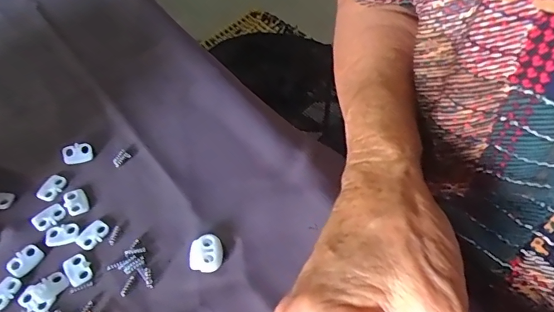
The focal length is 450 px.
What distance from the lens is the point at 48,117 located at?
32.5 cm

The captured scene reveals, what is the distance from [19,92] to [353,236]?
290mm

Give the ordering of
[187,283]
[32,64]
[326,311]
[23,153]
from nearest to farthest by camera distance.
[326,311] < [187,283] < [23,153] < [32,64]

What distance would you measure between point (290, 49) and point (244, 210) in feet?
1.792

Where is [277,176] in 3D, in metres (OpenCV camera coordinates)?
(0.000, 0.014, 0.293)

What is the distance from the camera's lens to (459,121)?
0.670ft

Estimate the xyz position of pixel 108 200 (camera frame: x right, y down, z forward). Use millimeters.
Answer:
(-107, 28, 284)

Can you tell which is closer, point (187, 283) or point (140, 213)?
point (187, 283)

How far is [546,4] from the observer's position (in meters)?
0.159

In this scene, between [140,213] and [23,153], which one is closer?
[140,213]

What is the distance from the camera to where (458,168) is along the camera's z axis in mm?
222

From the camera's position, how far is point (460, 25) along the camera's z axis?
0.205m

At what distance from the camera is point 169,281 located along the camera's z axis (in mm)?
250

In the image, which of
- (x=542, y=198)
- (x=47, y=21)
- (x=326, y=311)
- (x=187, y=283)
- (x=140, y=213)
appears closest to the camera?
(x=326, y=311)

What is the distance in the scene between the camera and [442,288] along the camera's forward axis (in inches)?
5.99

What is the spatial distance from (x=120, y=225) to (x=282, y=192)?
101 millimetres

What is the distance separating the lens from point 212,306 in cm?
23.9

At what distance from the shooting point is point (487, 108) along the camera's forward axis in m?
0.194

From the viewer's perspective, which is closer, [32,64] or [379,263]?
[379,263]

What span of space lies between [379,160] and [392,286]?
5.6cm

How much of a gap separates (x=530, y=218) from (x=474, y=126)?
2.41 inches

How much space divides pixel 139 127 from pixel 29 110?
8.8cm

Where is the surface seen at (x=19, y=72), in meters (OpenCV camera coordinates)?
(-0.198, -0.065, 0.344)
